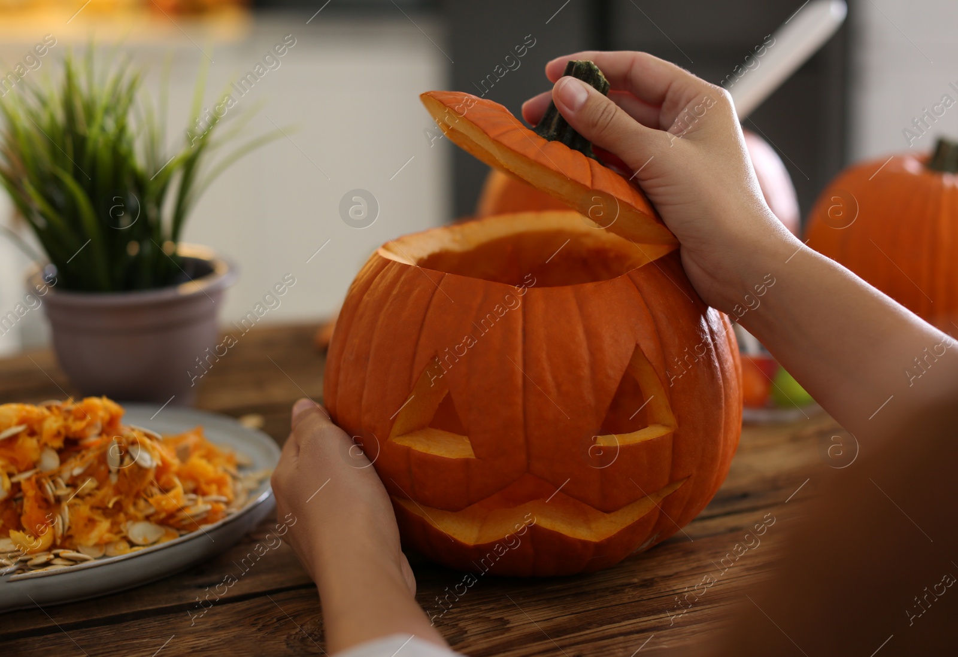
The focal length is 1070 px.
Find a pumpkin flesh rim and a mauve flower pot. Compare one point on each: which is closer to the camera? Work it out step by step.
Pumpkin flesh rim: pixel (515, 233), depth: about 64.8 cm
Mauve flower pot: pixel (140, 332), depth: about 76.2 cm
Compare the depths: 64.8 < 76.2
Closer: pumpkin flesh rim
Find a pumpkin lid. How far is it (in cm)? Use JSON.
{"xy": [550, 160], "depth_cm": 54.3}
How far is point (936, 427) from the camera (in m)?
0.349
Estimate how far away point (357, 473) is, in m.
0.564
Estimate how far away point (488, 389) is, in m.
0.545
